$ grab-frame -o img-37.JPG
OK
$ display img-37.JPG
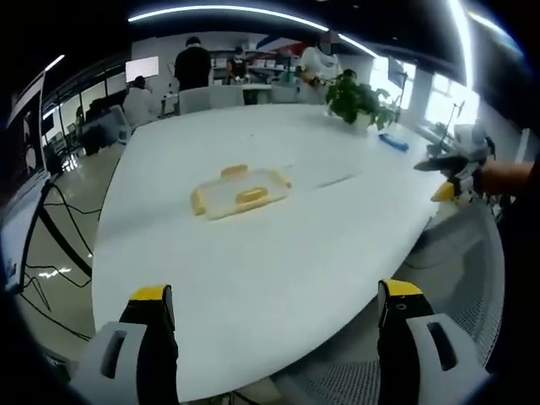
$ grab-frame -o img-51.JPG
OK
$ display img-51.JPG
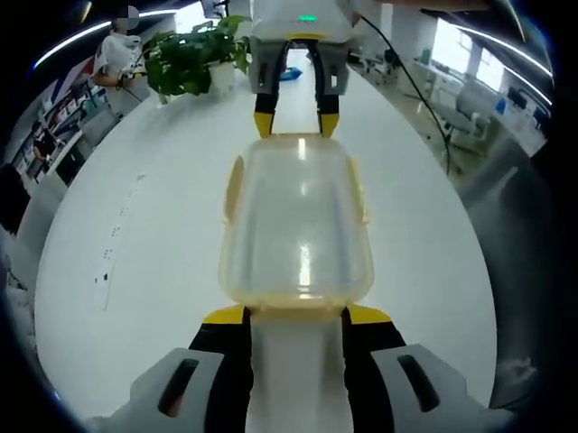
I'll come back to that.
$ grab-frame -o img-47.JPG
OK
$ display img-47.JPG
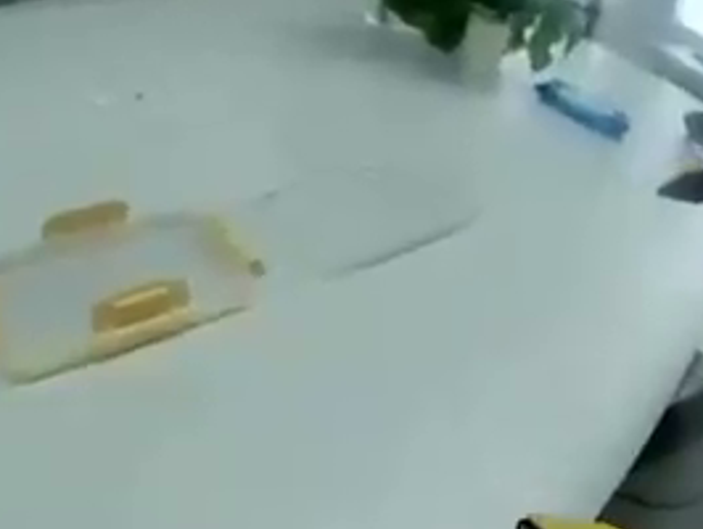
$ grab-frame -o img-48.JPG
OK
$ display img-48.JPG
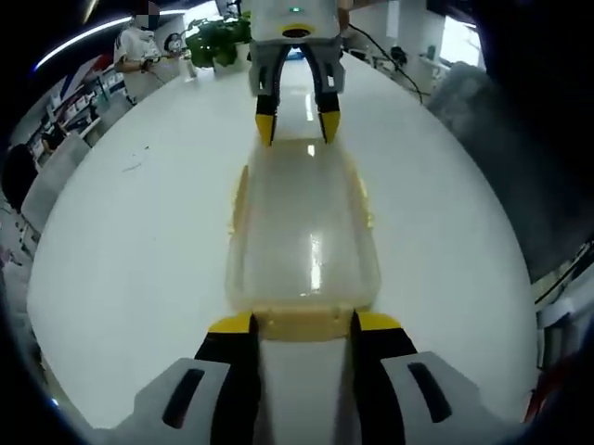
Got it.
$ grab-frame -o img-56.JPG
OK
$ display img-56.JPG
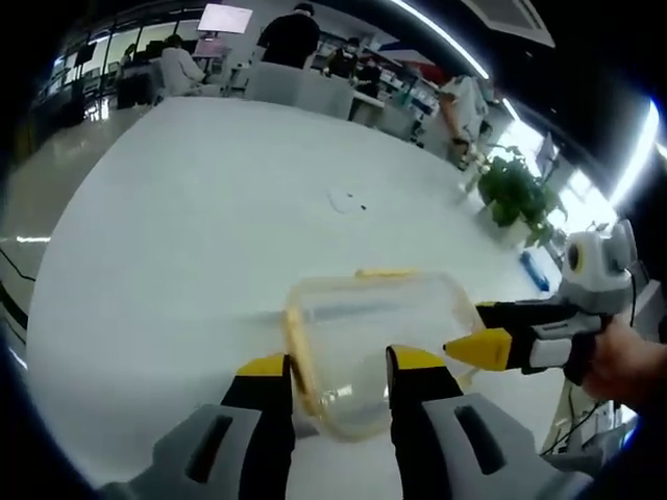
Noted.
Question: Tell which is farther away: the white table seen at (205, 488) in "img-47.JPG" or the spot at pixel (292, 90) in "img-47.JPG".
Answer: the spot at pixel (292, 90) in "img-47.JPG"

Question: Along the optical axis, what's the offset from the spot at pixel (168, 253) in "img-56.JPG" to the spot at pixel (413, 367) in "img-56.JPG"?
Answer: around -94mm

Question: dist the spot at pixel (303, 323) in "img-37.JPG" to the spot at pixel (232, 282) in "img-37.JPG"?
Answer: around 108mm

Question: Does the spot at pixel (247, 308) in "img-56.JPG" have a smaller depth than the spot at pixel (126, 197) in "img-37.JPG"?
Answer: yes

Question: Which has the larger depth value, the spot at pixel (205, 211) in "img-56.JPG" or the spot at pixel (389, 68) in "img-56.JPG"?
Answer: the spot at pixel (389, 68) in "img-56.JPG"

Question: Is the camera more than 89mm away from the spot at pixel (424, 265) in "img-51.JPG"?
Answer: yes

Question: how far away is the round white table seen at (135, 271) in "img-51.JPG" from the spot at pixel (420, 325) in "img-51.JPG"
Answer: around 358mm

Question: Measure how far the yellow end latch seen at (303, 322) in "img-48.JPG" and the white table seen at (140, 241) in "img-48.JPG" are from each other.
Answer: around 187mm

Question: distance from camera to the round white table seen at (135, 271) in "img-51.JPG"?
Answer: around 186mm

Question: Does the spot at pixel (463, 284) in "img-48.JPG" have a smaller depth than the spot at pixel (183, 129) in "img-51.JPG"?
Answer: yes

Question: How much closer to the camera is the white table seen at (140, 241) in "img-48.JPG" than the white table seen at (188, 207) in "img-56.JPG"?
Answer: 65mm

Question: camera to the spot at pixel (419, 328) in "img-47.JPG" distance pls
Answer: around 383mm

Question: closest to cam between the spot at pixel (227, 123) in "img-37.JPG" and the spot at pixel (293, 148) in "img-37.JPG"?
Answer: the spot at pixel (293, 148) in "img-37.JPG"

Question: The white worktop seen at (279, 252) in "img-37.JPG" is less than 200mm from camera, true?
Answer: no

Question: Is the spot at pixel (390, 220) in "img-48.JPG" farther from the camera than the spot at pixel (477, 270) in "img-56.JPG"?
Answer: no

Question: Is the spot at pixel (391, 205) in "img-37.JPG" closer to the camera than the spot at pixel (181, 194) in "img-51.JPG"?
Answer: no

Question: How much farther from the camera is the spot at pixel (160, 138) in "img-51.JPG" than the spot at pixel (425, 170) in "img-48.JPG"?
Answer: 165mm

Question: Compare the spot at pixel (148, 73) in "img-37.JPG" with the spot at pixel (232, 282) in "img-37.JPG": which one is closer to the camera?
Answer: the spot at pixel (232, 282) in "img-37.JPG"

